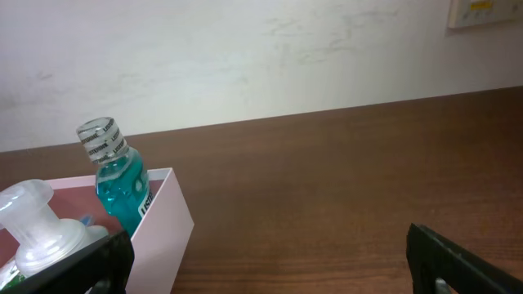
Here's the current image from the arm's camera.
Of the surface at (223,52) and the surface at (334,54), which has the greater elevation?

the surface at (223,52)

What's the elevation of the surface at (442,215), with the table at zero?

~0.0 cm

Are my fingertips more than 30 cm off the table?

no

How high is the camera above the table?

~24.6 cm

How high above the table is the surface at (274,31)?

~18.5 cm

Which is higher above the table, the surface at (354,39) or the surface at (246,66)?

the surface at (354,39)

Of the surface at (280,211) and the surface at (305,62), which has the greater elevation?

the surface at (305,62)

